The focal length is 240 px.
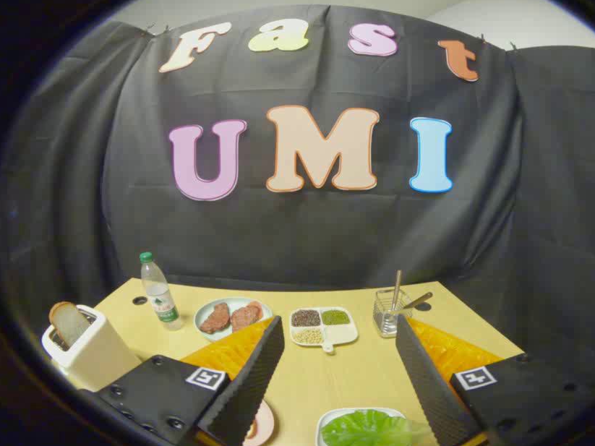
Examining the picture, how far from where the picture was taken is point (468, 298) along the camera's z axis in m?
0.79

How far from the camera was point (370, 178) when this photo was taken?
76.3 centimetres

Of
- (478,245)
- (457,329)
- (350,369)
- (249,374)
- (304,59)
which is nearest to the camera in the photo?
(249,374)

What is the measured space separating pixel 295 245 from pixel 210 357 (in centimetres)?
75.3

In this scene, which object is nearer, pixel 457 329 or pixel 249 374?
pixel 249 374

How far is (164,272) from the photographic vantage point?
0.89m

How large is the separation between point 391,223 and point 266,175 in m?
0.48

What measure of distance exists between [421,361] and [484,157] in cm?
95.1

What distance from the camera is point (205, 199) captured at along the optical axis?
2.675 feet

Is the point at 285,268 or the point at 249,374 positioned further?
the point at 285,268

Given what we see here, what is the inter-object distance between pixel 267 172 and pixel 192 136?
338mm

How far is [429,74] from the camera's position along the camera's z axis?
646 mm

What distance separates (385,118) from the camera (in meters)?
0.71

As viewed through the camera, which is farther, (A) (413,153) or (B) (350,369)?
(A) (413,153)

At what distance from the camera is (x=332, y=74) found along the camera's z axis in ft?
2.25

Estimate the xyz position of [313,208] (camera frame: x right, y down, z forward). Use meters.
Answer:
(0.053, -0.057, 0.807)

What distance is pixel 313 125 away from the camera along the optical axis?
0.73 meters

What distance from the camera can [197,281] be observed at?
899 millimetres

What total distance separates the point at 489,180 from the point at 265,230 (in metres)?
0.88

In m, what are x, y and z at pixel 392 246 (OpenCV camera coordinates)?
(0.343, 0.098, 0.812)

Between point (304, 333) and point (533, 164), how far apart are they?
3.623 feet

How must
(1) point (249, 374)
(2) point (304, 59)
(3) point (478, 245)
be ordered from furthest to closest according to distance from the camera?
(3) point (478, 245)
(2) point (304, 59)
(1) point (249, 374)

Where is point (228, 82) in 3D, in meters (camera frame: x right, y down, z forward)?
(-0.293, -0.585, 0.707)
